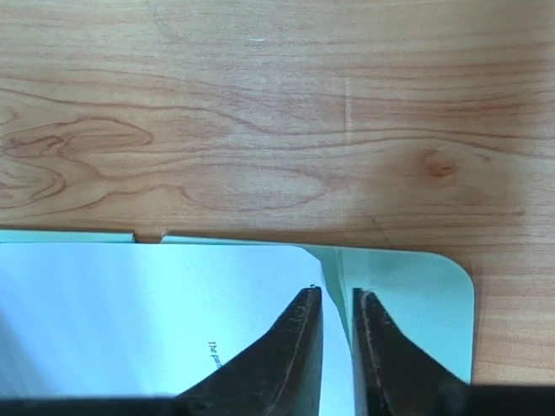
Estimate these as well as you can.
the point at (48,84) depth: 163 millimetres
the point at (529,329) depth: 151 millimetres
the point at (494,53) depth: 121 millimetres
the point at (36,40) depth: 157 millimetres
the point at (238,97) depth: 146 millimetres
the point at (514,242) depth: 140 millimetres
